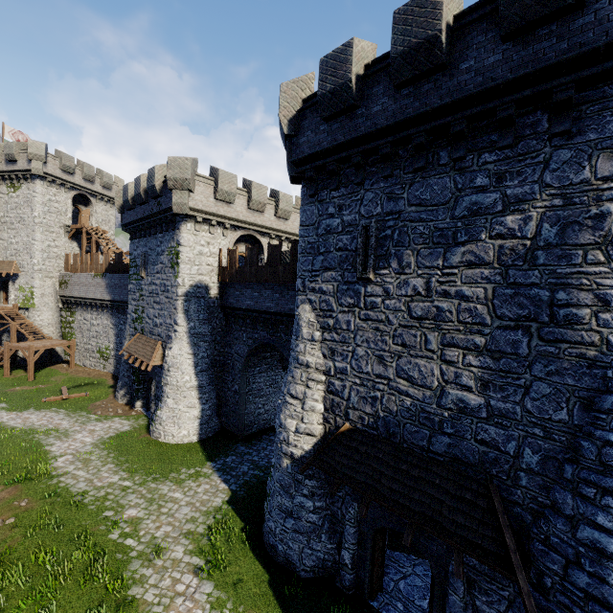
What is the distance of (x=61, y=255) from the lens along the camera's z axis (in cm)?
3488

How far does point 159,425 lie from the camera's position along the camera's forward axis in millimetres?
18984

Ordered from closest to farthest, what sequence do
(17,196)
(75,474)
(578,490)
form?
(578,490)
(75,474)
(17,196)

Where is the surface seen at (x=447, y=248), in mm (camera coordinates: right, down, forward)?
(3695, -1515, 8016)

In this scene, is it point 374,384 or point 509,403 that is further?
point 374,384

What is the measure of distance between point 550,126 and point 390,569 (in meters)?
13.9

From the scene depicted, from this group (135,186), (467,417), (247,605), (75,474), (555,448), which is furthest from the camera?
(135,186)

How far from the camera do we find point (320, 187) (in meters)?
11.0

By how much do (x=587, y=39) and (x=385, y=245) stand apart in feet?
18.2

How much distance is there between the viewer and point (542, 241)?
6.66 m

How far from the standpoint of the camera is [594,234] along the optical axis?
6098 mm

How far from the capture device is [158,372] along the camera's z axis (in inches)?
827

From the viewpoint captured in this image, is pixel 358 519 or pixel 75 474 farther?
pixel 75 474

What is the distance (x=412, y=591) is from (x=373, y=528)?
117 inches

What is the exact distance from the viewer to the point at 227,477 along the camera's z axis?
1558cm

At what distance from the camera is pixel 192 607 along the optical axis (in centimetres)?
914

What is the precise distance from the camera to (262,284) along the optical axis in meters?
17.7

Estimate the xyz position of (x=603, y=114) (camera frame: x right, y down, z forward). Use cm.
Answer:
(584, -377, 602)

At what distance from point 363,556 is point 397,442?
4.13 m

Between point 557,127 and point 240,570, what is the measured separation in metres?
15.3

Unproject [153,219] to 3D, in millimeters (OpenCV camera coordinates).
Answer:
(-10319, -5855, 20703)

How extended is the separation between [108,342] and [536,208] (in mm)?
35437
